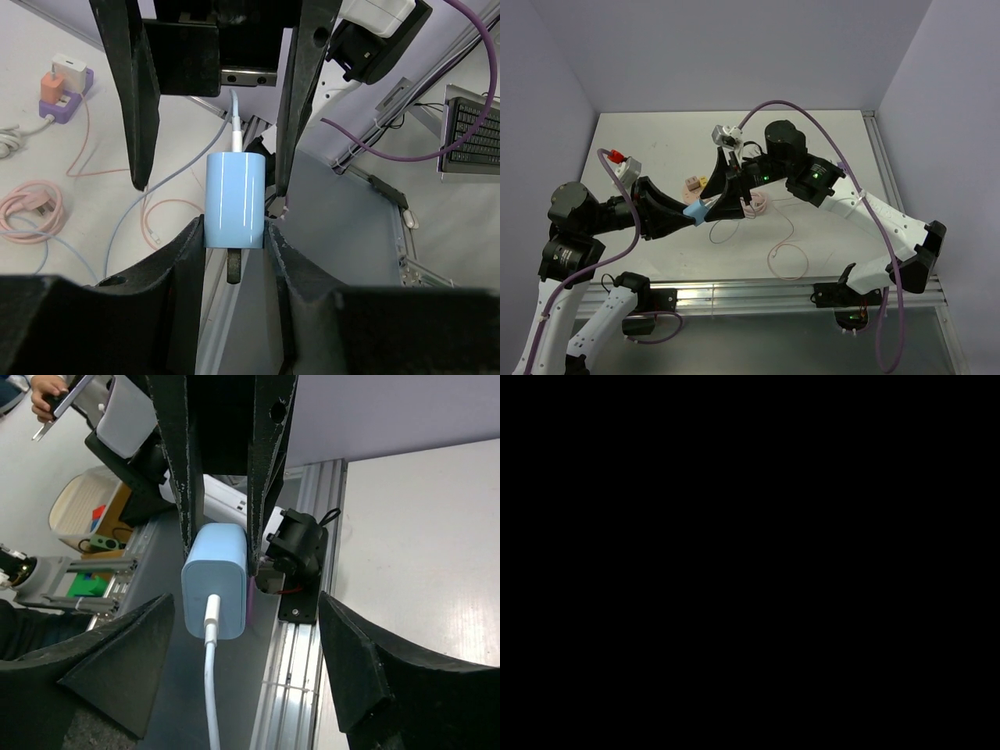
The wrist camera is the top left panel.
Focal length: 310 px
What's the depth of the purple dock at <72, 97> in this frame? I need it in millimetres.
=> I'd estimate 604 millimetres.
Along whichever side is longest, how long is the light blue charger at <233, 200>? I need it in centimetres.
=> Probably 4 centimetres.
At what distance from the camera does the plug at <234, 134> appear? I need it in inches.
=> Close to 6 inches.
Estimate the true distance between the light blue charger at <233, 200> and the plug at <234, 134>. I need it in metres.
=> That's roughly 0.04 metres.
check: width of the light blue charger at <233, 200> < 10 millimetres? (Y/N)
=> N
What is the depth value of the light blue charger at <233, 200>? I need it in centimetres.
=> It's about 13 centimetres away.
